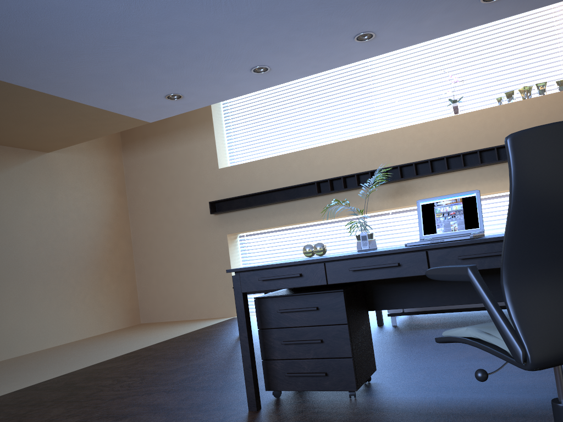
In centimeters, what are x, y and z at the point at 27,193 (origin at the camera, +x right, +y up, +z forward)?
(-382, 45, 734)

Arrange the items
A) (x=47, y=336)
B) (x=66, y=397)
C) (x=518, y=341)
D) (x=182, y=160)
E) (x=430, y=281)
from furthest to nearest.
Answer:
(x=182, y=160) > (x=47, y=336) > (x=66, y=397) > (x=430, y=281) > (x=518, y=341)

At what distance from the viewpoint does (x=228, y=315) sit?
8.29m

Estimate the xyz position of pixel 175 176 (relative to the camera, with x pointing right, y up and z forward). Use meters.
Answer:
(-1.92, 0.86, 8.78)

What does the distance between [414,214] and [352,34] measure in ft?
10.7

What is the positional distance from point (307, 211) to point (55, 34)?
4.48 meters

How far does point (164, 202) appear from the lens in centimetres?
888

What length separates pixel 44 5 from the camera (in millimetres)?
3663

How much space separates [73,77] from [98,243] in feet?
13.2

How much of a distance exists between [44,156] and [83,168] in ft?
2.56

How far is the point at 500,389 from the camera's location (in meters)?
2.84

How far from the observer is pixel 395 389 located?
3.09 m

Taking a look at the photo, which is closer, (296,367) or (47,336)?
(296,367)

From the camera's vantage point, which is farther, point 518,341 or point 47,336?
point 47,336

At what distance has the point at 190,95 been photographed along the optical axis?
6003 mm

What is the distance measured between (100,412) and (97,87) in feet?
11.5

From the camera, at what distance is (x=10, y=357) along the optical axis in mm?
6728

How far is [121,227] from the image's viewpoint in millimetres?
9012

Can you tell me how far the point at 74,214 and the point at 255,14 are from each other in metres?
5.29

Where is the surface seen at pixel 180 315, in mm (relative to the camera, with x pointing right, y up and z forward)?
(-1805, -1644, 8720)

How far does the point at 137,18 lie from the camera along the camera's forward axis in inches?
158

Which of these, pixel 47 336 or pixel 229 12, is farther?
pixel 47 336

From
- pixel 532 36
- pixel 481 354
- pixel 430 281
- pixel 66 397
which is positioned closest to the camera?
pixel 430 281
